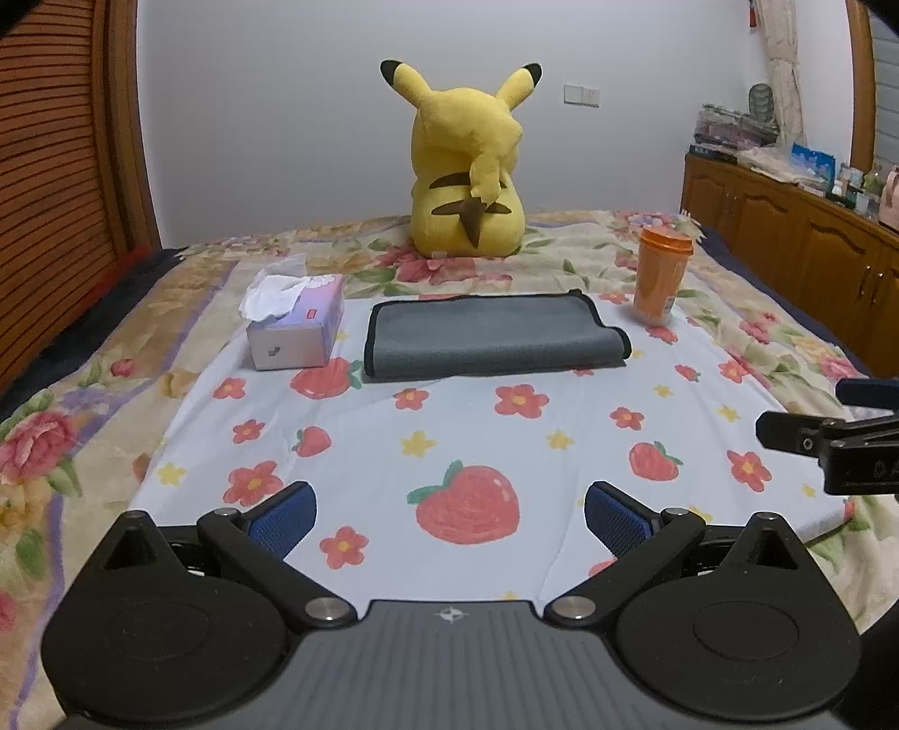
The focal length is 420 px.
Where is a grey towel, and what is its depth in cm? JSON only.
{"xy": [460, 336], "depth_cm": 47.7}
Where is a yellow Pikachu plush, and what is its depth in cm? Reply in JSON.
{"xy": [466, 206], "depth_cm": 71.0}
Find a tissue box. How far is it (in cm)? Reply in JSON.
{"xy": [298, 338], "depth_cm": 43.1}
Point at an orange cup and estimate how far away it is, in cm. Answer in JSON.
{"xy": [666, 252], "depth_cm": 47.7}
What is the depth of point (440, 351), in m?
0.435
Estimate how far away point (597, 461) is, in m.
0.337
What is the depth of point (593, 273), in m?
0.745
